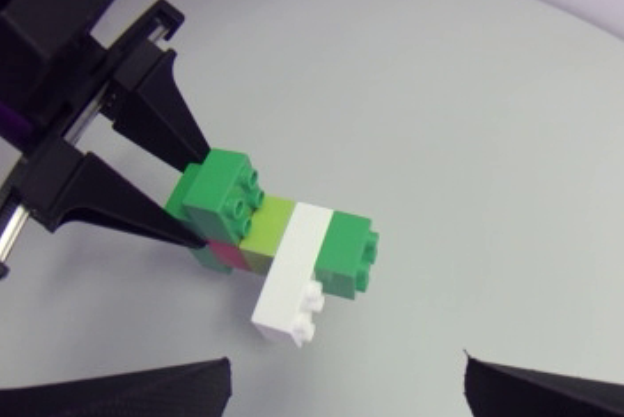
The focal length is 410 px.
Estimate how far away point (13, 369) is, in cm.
24.1
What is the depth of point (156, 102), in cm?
15.8
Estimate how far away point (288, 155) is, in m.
0.332
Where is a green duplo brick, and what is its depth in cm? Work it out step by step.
Pixel: (346, 256)
Edges: (336, 293), (358, 217)
Apparent span = sqrt((358 - 336)^2 + (293 - 217)^2) = 79 px
True span: about 3.8 cm
Depth = focal length * true span / apparent span = 410 * 3.8 / 79 = 19.7 cm
